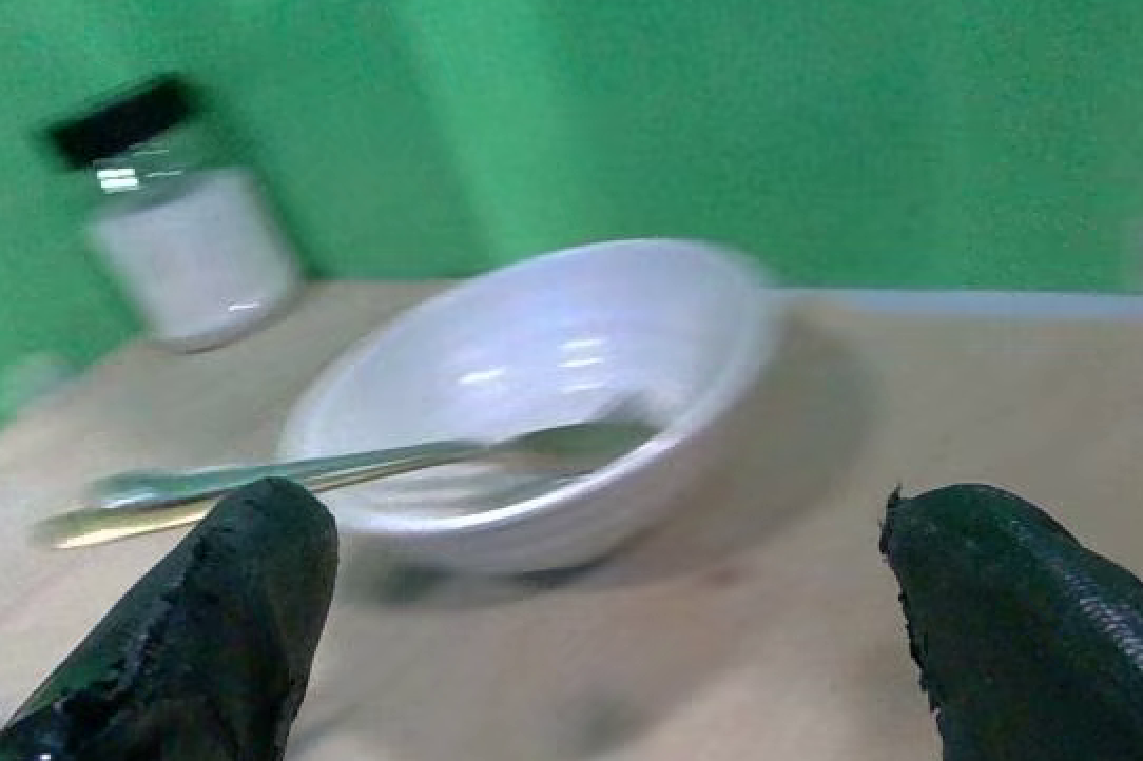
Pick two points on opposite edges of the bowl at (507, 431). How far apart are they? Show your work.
Real size ≈ 14.2 cm
Endpoints: (352, 532), (759, 269)
Size in the image = √((759 − 352)² + (532 − 269)²) = 485 px
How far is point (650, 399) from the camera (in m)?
0.29
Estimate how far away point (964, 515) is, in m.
0.08
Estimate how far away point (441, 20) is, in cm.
37.5
